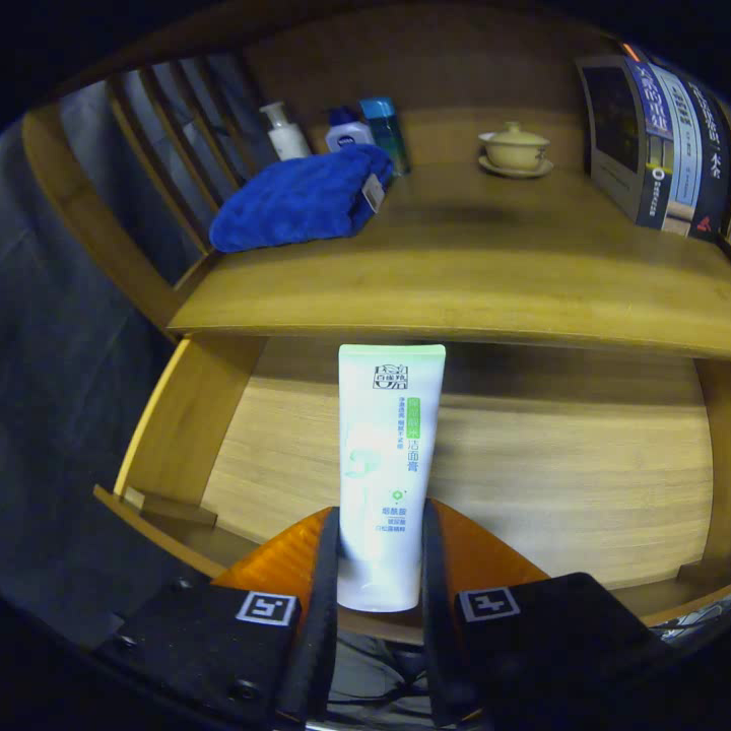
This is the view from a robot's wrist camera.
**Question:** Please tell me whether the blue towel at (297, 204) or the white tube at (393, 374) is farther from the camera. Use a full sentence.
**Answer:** When the blue towel at (297, 204) and the white tube at (393, 374) are compared by camera distance, the farther is the blue towel.

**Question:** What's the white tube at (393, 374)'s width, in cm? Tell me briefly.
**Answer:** For the white tube at (393, 374), the width is 3.3 cm.

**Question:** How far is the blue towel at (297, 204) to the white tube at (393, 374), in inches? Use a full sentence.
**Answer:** The distance of the blue towel at (297, 204) from the white tube at (393, 374) is about 9.6 in.

